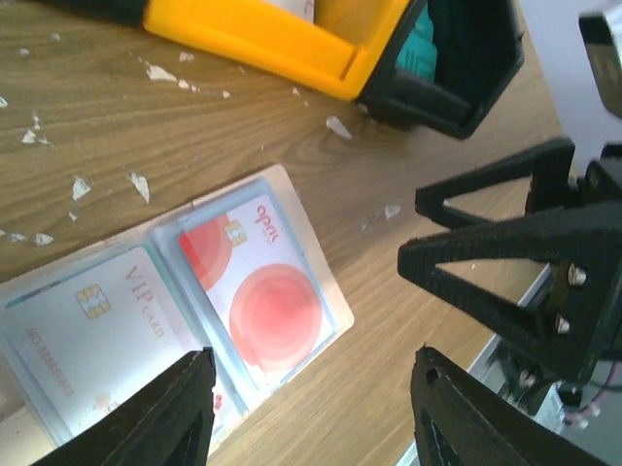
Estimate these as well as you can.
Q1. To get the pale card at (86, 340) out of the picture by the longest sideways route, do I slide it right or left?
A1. Right.

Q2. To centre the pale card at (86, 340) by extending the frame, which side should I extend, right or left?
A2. Left.

